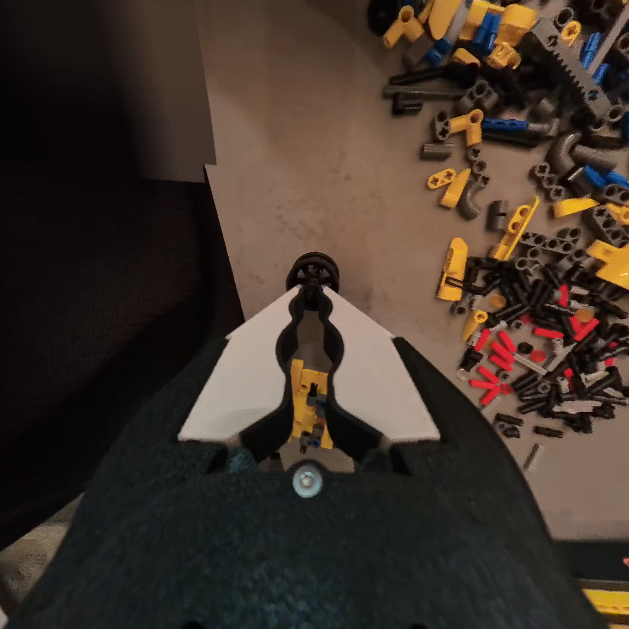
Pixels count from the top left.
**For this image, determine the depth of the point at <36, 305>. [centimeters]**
It's roughly 14.8 centimeters from the lens.

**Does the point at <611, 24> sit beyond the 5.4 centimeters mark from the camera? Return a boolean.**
True

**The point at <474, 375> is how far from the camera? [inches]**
Approximately 7.3 inches.

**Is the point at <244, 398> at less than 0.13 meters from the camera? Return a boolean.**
True

